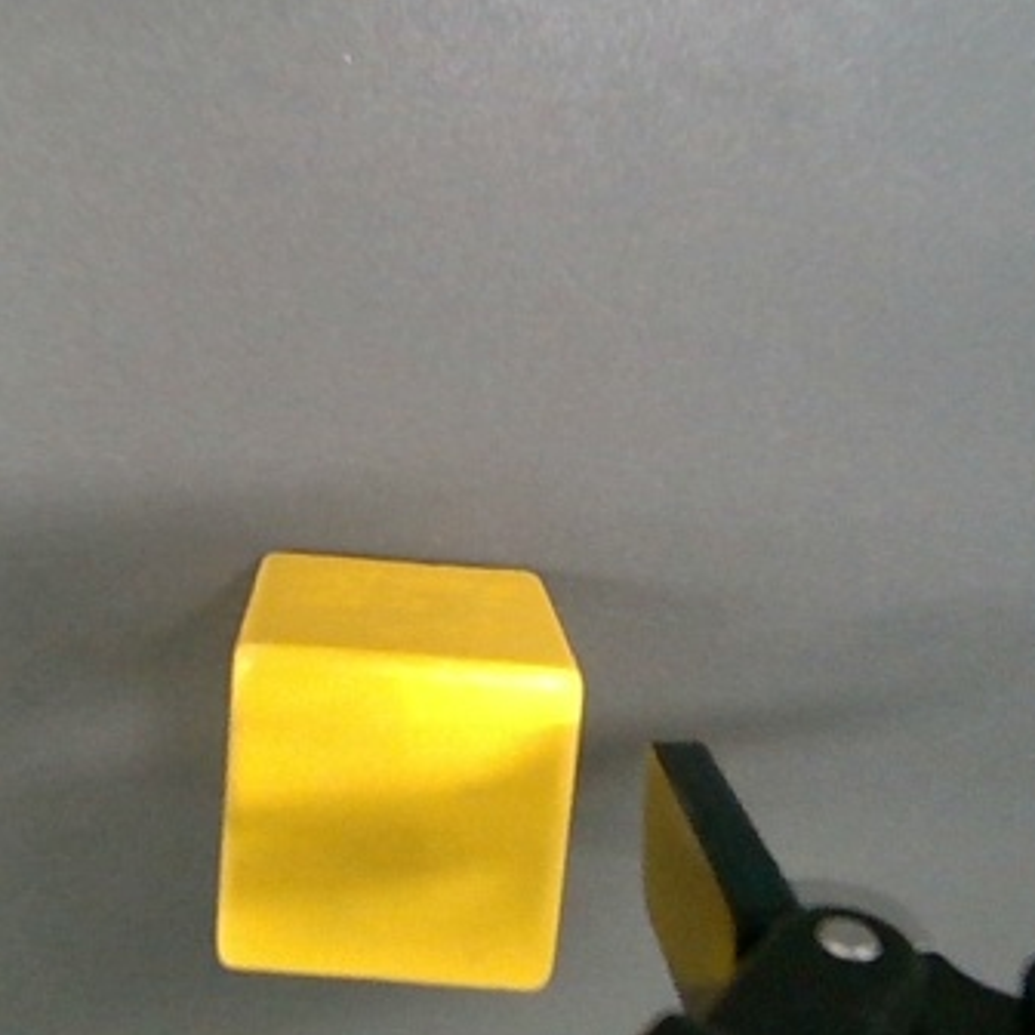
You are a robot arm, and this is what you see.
I need the width of the yellow block @ (408,697). Round it. Answer in a sentence.
A grasp on the yellow block @ (408,697) requires a jaw opening of about 0.05 m.
Quick one: depth of the yellow block @ (408,697)? Round it. Answer in a sentence.
The scene depth at the yellow block @ (408,697) is 0.17 m.
